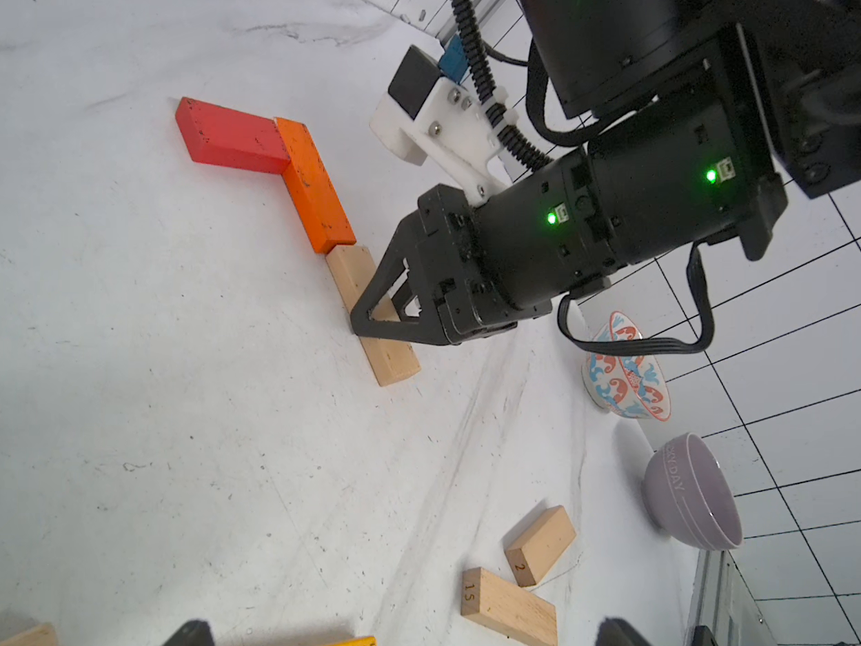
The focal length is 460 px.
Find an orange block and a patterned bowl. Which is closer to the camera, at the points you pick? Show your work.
Orange block: at (309, 183), depth ≈ 30.1 cm
Patterned bowl: at (626, 382), depth ≈ 46.2 cm
Comparison: 30.1 < 46.2
Closer to the camera: orange block
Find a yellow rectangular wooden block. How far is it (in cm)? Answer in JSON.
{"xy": [502, 606], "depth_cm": 27.5}
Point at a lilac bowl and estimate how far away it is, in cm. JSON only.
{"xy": [685, 488], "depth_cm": 45.6}
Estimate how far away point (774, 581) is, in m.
0.610
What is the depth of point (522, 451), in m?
0.381
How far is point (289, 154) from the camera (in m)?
0.299
